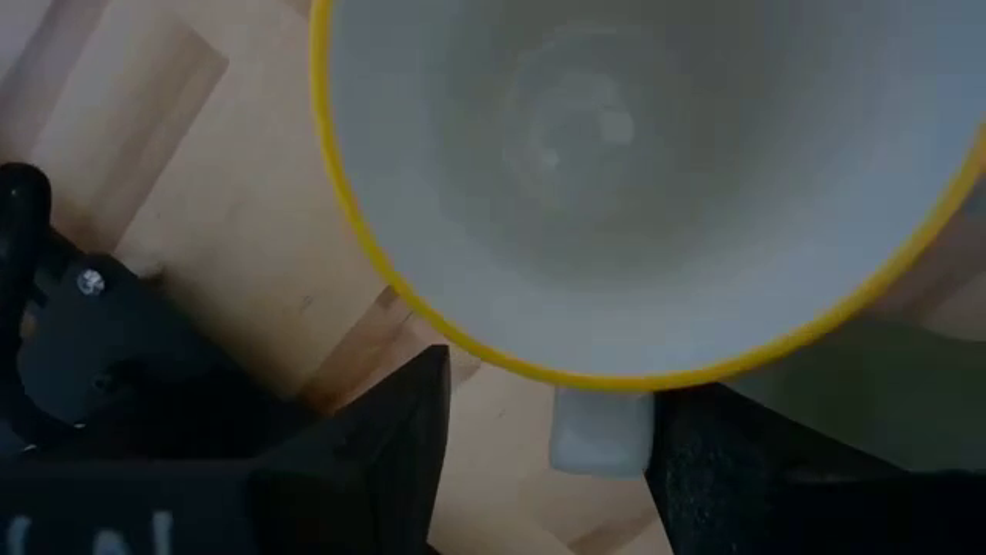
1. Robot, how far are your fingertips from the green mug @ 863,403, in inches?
about 5.4 inches
